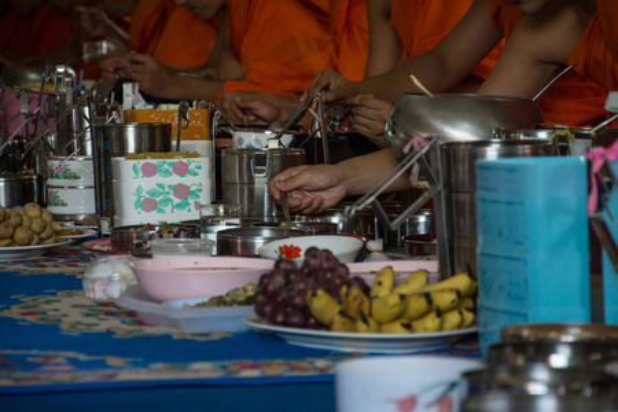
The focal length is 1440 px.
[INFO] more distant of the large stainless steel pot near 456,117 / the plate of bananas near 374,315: the large stainless steel pot
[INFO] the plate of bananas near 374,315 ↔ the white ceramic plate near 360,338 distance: 0.03 m
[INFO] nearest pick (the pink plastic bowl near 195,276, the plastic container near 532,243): the plastic container
